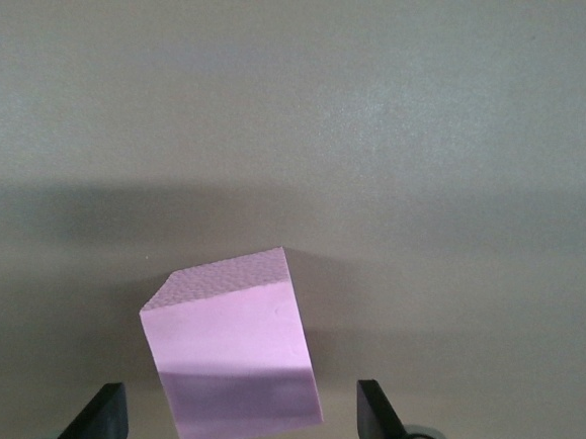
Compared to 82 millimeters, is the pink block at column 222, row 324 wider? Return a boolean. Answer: false
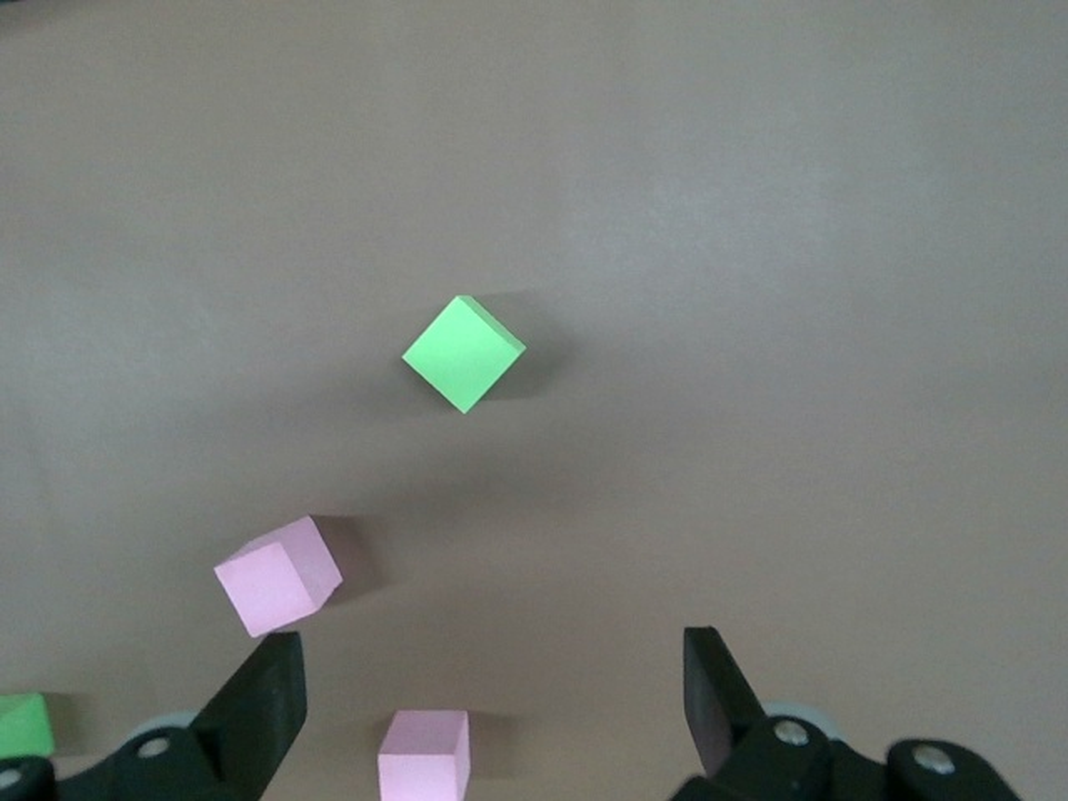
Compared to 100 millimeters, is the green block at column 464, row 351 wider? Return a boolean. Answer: false
